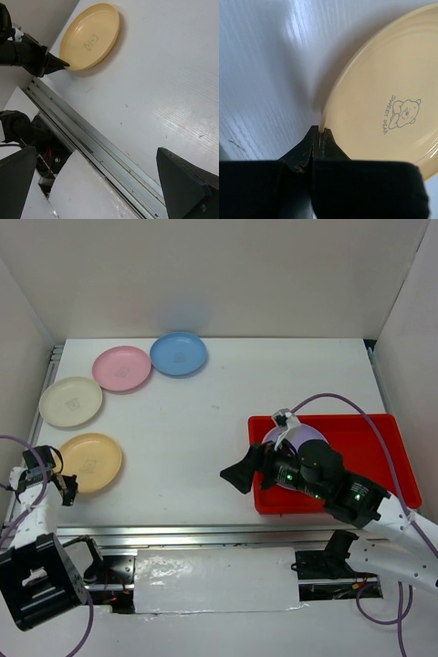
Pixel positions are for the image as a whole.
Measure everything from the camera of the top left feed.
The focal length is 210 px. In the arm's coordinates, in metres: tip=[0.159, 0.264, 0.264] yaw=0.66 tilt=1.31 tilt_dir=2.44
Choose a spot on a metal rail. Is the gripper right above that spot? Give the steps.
Metal rail: pixel (103, 154)
Spot straight below the gripper: (195, 182)
Error right in the picture: about -0.180 m
Error up in the picture: about 0.071 m
Picture right, in the arm's axes = (cos(yaw), sin(yaw)) = (cos(0.66), sin(0.66)) = (0.790, 0.613)
Picture up, in the arm's axes = (-sin(yaw), cos(yaw)) = (-0.613, 0.790)
Move = error right * picture right + error up * picture up = -0.180 * (0.790, 0.613) + 0.071 * (-0.613, 0.790) = (-0.186, -0.054) m
New position = tip + move = (0.159, 0.264) + (-0.186, -0.054) = (-0.027, 0.210) m
Distance to move = sqrt((-0.186)^2 + (-0.054)^2) = 0.194 m
Lined up (within 0.02 m)? 0.194 >= 0.02, so no
